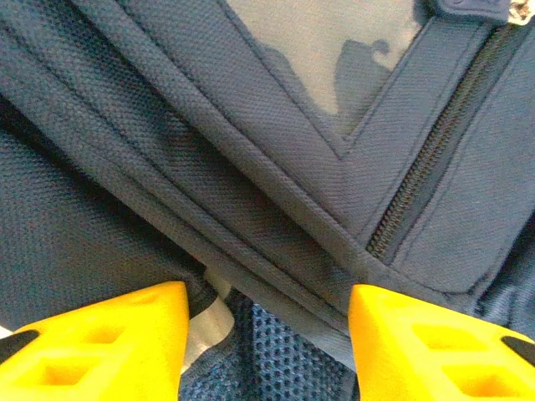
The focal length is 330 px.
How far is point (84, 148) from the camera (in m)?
0.07
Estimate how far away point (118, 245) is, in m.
0.08
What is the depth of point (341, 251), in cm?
9.3
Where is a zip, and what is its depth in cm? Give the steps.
Pixel: (415, 192)
Edges: (430, 130), (456, 145)
Size in pixels = sqrt((456 - 430)**2 + (145 - 130)**2) = 30 px
Actual size ~ 1.0 cm
Depth = focal length * actual size / size in pixels = 330 * 1.0 / 30 = 11.0 cm
